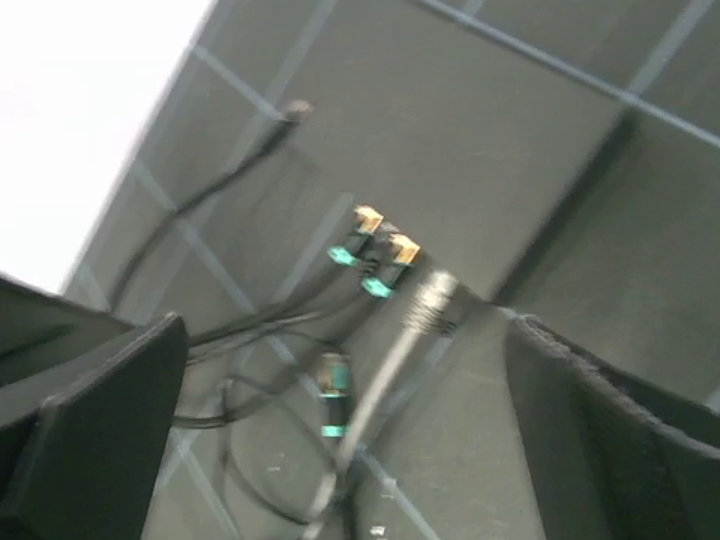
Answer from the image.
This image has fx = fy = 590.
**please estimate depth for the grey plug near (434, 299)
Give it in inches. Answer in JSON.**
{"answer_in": 11.1}

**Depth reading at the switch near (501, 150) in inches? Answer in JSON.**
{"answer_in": 10.4}

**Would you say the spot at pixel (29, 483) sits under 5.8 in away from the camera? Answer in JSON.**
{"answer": true}

